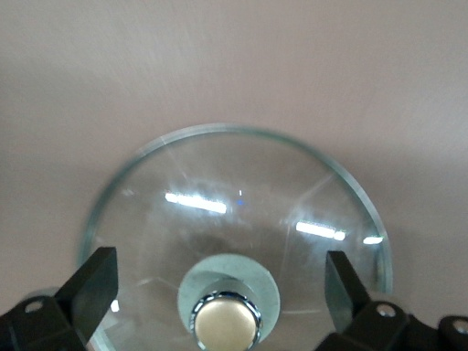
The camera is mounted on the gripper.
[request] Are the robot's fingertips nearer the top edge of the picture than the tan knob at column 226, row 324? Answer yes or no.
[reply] yes
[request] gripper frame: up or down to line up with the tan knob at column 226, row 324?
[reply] down
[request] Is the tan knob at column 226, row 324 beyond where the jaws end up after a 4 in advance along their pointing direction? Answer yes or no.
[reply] no
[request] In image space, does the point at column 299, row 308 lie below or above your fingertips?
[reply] below
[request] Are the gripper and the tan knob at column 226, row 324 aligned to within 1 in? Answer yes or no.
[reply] no
